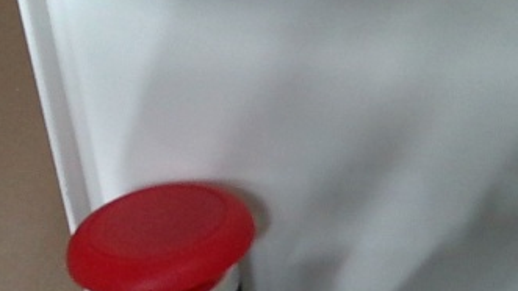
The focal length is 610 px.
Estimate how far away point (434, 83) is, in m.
0.13
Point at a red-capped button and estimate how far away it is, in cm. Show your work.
Pixel: (155, 247)
Opposite edges: (68, 268), (252, 222)
Apparent size = √((252 − 68)² + (268 − 222)²) = 190 px
Actual size ≈ 3.9 cm
Distance from the camera = focal length × actual size / apparent size = 610 × 3.9 / 190 = 12.5 cm
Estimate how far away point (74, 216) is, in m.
0.15
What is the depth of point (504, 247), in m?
0.15
